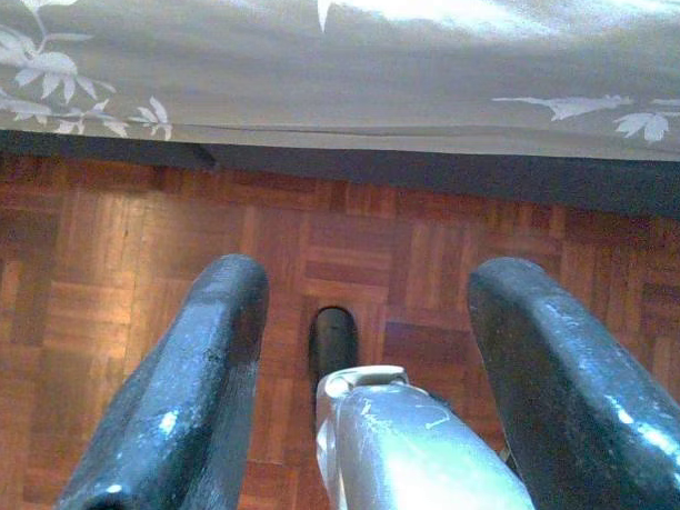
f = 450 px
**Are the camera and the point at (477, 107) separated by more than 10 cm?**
yes

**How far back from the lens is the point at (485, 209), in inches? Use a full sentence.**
In this image, the depth of the point at (485, 209) is roughly 27 in.

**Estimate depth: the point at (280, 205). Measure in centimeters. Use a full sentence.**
Seen from the camera, the point at (280, 205) lies at a depth of 69 cm.

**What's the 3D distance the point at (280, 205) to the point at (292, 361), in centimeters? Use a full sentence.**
In the real scene, the point at (280, 205) and the point at (292, 361) are separated by 24 cm, point to point.

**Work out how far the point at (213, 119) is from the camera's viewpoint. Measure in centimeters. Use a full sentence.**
From the viewpoint of this photo, the point at (213, 119) is 41 cm away.

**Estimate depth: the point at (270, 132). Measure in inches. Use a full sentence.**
The distance between the lens and the point at (270, 132) is 16 in.

